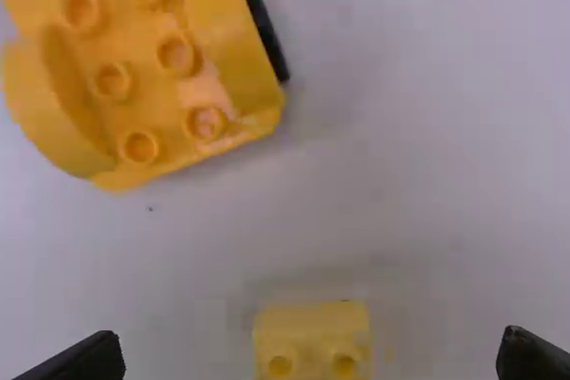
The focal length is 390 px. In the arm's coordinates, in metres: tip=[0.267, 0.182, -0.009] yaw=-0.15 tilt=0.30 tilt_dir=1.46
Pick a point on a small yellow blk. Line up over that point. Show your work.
Small yellow blk: at (313, 373)
Spot straight below the gripper: (309, 341)
Gap right in the picture: about 0.001 m
Gap up in the picture: about -0.009 m
Picture right, in the arm's axes = (cos(yaw), sin(yaw)) = (cos(-0.15), sin(-0.15)) = (0.989, -0.149)
Picture up, in the arm's axes = (-sin(yaw), cos(yaw)) = (0.149, 0.989)
Move = gap right * picture right + gap up * picture up = 0.001 * (0.989, -0.149) + (-0.009) * (0.149, 0.989) = (0.000, -0.009) m
New position = tip + move = (0.267, 0.182) + (0.000, -0.009) = (0.267, 0.173) m
Distance to move = sqrt(0.000^2 + (-0.009)^2) = 0.009 m
Lined up before the move (within 0.02 m)? 0.009 < 0.02, so yes
